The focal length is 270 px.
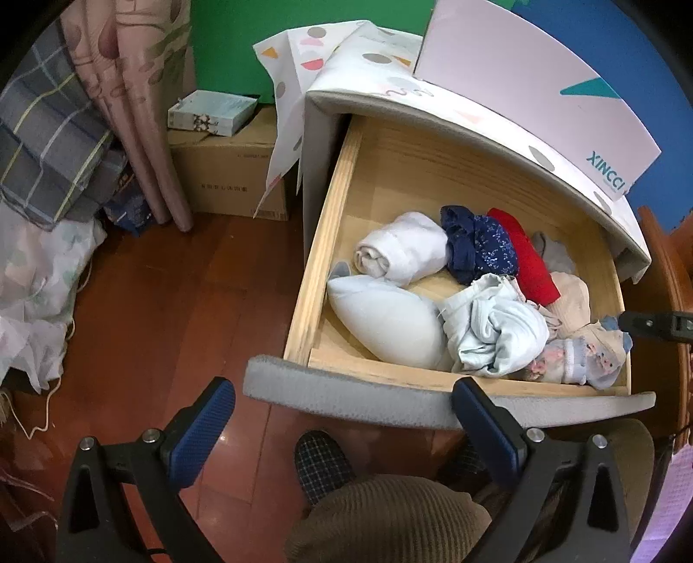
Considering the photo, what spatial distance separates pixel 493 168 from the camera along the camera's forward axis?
285mm

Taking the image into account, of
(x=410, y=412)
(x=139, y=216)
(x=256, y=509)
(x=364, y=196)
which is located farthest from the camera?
(x=139, y=216)

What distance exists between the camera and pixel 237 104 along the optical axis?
448mm

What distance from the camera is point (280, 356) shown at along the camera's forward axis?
0.52m

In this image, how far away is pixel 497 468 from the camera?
0.199ft

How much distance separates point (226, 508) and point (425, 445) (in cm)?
45.1

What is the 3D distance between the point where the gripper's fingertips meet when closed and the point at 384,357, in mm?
75

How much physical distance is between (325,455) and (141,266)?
628 millimetres

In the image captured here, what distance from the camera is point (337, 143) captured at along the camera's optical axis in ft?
0.73

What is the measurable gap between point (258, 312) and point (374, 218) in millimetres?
365

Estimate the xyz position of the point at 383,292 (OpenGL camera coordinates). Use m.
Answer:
(0.029, 0.004, -0.185)

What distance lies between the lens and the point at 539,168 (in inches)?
6.29

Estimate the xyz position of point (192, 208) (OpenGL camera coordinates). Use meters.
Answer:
(-0.402, 0.240, -0.604)

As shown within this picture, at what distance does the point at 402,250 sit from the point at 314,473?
391mm

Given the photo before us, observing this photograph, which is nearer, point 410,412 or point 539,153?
point 410,412

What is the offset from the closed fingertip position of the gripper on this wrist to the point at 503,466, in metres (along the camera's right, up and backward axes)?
(0.050, -0.017, 0.073)

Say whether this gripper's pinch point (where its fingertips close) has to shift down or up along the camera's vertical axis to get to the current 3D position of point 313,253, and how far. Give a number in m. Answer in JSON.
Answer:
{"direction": "up", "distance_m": 0.064}

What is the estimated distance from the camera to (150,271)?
0.55m

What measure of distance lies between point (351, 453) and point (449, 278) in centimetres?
40.5

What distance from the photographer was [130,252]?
56.0cm

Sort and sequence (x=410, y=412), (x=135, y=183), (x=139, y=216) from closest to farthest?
(x=410, y=412) < (x=135, y=183) < (x=139, y=216)

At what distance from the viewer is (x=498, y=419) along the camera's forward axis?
7.1 centimetres

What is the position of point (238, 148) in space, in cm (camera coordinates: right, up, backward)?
(-19.9, 28.8, -42.5)

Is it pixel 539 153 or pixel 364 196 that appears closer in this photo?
pixel 539 153

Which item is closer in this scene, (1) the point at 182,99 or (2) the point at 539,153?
(2) the point at 539,153

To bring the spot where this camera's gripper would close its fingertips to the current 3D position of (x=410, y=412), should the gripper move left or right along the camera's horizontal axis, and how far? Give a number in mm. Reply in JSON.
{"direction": "right", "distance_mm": 30}

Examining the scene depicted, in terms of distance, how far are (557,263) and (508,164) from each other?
177 mm
